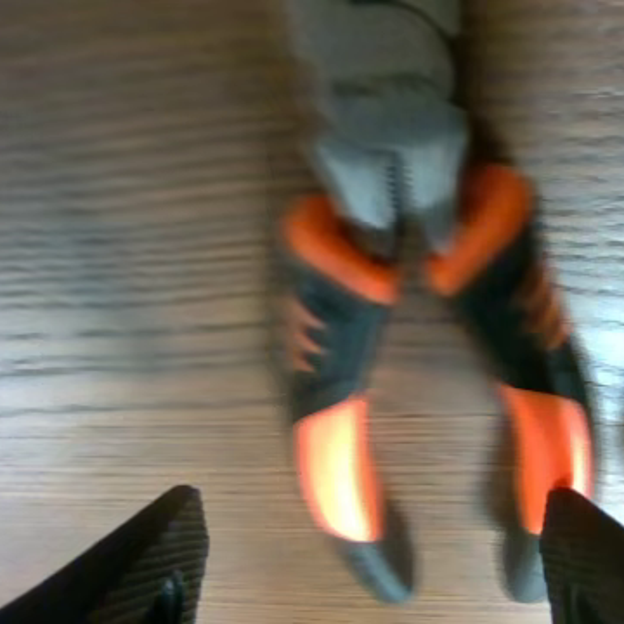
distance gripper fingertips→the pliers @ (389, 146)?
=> 6.1 cm
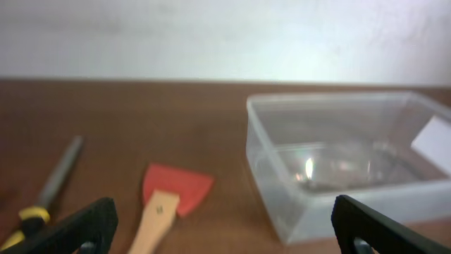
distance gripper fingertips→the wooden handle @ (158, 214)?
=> 19.7 cm
